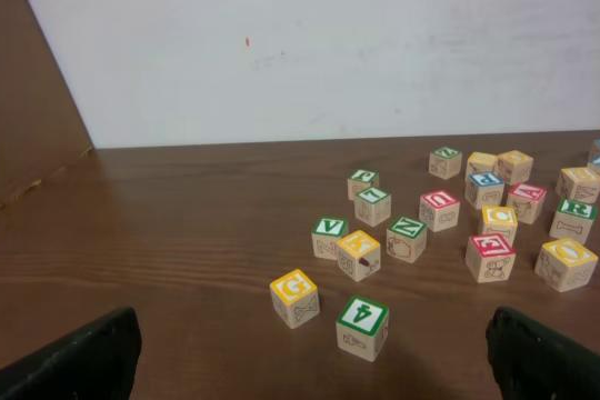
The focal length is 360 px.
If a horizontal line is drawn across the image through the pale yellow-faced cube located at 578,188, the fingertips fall below it.
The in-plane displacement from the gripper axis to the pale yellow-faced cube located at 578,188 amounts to 29.0 cm right and 8.7 cm down.
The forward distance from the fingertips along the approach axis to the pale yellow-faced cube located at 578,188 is 28.4 cm.
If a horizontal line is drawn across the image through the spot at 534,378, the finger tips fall above it.
